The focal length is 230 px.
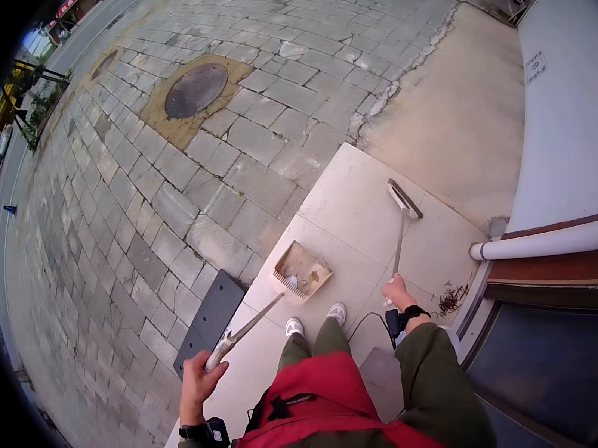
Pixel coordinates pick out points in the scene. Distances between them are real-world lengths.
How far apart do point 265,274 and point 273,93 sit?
133.2cm

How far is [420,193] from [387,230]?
33.6 cm

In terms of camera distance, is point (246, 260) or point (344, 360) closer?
point (344, 360)

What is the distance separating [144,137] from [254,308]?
1728 mm

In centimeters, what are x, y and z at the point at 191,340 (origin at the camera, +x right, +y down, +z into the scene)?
(-71.8, 74.3, 124.1)

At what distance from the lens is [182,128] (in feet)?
5.274

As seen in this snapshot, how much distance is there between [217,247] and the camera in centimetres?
140.9

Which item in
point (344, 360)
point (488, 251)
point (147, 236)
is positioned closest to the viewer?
point (344, 360)

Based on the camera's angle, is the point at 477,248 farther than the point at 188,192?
No

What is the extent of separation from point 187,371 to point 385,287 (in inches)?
21.07

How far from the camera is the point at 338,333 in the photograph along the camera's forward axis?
1.011m

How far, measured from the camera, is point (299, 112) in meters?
1.545

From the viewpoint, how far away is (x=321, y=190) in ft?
4.289

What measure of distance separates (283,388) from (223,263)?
0.950 m

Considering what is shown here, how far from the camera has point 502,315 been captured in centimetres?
91.0

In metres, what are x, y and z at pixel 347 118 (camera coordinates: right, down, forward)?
(0.336, -0.760, 1.511)

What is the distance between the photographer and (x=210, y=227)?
144.0 centimetres

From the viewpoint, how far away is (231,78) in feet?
5.386

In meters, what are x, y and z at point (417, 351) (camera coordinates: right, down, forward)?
(0.219, 0.253, 0.356)

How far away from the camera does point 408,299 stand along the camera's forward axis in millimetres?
517

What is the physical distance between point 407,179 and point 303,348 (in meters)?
1.112

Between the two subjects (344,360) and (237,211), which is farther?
(237,211)

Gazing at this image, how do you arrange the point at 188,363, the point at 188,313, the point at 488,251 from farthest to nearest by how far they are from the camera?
the point at 188,313
the point at 488,251
the point at 188,363
